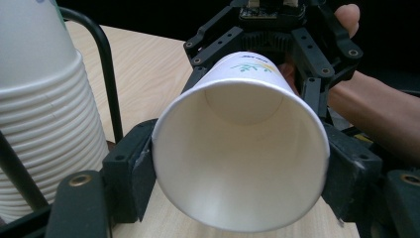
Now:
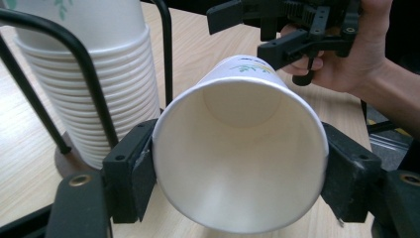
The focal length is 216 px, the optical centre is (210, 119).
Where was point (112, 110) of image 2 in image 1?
[34, 159]
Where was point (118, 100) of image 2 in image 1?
[42, 146]
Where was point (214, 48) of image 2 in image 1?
[175, 71]
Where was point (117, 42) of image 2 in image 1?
[32, 74]
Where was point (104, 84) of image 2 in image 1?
[17, 128]
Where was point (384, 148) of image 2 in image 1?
hidden
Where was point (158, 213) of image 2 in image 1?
out of view
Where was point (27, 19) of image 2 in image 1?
out of view
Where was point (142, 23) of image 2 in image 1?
[71, 49]
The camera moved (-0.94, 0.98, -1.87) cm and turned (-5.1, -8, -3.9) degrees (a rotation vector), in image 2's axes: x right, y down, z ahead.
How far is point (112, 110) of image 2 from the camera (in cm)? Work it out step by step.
Same point in image 1: (34, 159)
Lens distortion: small
With the camera's turn undone = (34, 159) rotated by (5.1, 8, 3.9) degrees = (79, 127)
Parallax in x = 79 - 112 = -33 px
Pixels from centre = 79 - 210 = -131 px
Depth = (focal length * move right - pixels from centre * move ahead) / parallax = (216 * (-0.94) - (-131) * (-1.87)) / (-33) = (-203.04 - 244.97) / (-33) = -448.01 / (-33) = 13.6 cm
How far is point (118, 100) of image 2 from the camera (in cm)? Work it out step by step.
Same point in image 1: (42, 146)
Lens distortion: small
With the camera's turn undone = (42, 146) rotated by (5.1, 8, 3.9) degrees = (86, 116)
Parallax in x = 86 - 118 = -32 px
Pixels from centre = 86 - 210 = -124 px
Depth = (focal length * move right - pixels from centre * move ahead) / parallax = (216 * (-0.94) - (-124) * (-1.87)) / (-32) = (-203.04 - 231.88) / (-32) = -434.92 / (-32) = 13.6 cm
